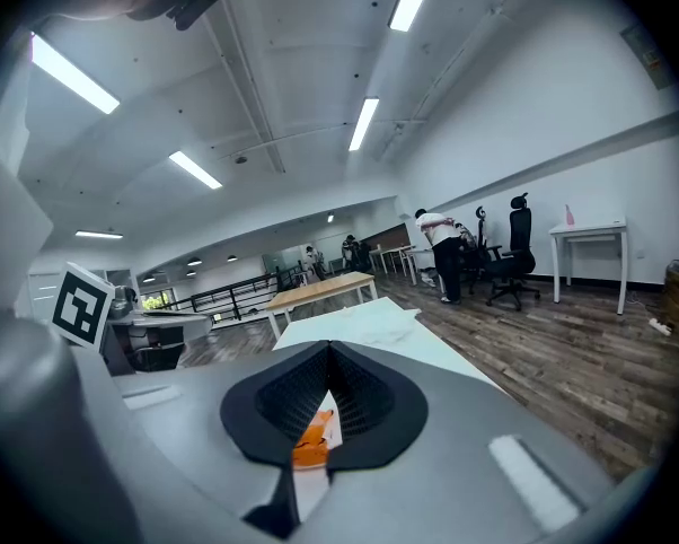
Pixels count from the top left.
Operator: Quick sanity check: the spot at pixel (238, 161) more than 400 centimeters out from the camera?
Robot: no
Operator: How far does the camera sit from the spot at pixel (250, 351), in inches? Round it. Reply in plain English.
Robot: Relative to the camera, the spot at pixel (250, 351) sits at a depth of 85 inches.
